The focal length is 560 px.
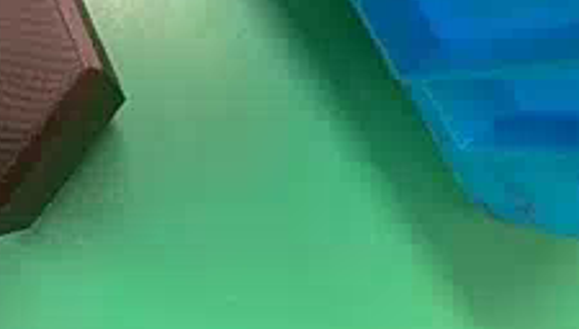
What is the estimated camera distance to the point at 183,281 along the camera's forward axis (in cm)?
20.8

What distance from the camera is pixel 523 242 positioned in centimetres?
26.9

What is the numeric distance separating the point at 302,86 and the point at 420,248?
88 mm

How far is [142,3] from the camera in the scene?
19.6cm

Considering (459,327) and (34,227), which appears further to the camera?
(459,327)

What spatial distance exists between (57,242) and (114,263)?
0.072ft

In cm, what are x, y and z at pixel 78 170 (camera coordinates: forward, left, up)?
(19.1, 7.5, -0.2)

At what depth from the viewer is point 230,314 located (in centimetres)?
21.6

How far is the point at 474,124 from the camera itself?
0.215 meters

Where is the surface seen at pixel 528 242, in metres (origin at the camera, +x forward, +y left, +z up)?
(0.270, -0.109, -0.037)

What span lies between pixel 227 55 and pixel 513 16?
0.096m

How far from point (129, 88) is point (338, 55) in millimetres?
83

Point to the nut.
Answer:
[37, 93]

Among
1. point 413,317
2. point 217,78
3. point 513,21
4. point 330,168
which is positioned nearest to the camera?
point 513,21

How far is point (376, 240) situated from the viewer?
0.785 feet

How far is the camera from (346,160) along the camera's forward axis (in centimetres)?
23.1

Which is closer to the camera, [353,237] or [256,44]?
[256,44]

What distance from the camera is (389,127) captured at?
238 millimetres
